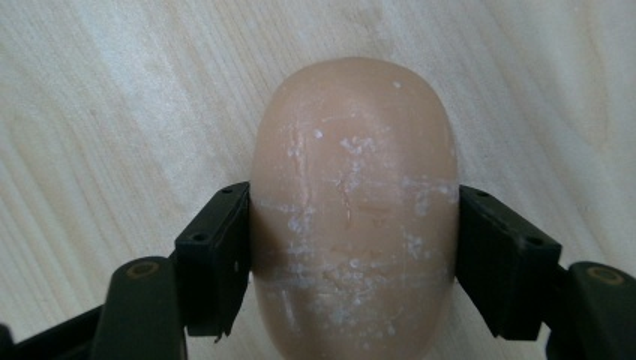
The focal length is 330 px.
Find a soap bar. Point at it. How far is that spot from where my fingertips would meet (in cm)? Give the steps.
Where the fingertips would meet: at (343, 198), depth: about 11.2 cm
Soap bar: at (354, 191), depth: about 7.1 cm
Forward = object depth - fingertip depth = 7.1 - 11.2 = -4.1 cm
Right of the fingertips: about -0.1 cm
Down from the fingertips: about -0.4 cm
Distance = sqrt(forward^2 + right^2 + down^2) = sqrt((-4.1)^2 + (-0.1)^2 + (-0.4)^2) = 4.1 cm
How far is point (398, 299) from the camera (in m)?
0.073
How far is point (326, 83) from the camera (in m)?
0.075
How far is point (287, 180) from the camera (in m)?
0.073
